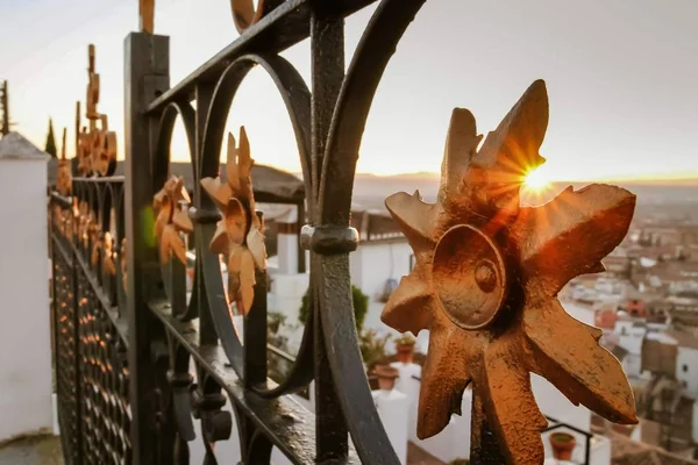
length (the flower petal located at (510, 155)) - 6 centimeters
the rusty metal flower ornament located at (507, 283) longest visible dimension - 14 centimeters
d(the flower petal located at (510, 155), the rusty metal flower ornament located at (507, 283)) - 5 centimeters
